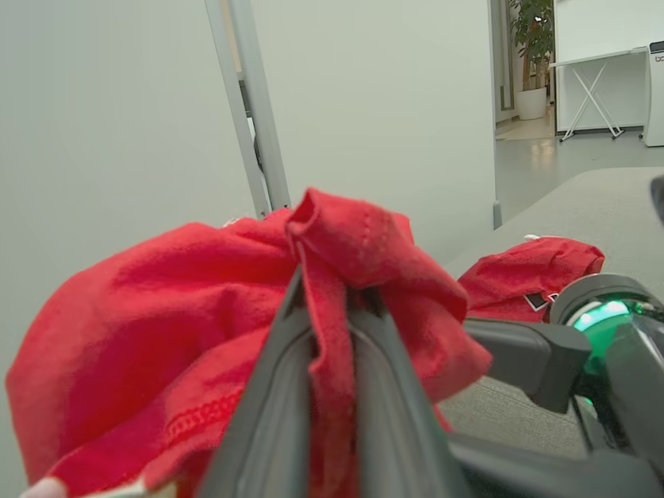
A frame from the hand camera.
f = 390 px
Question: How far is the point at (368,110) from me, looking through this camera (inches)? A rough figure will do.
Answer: About 34 in.

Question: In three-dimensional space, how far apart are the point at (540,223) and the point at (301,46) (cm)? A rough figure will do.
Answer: About 57 cm.

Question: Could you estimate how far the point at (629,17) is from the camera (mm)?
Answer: About 2839 mm.

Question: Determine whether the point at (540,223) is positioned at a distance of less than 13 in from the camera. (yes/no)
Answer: No.

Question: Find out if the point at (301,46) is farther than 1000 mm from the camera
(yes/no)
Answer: No.

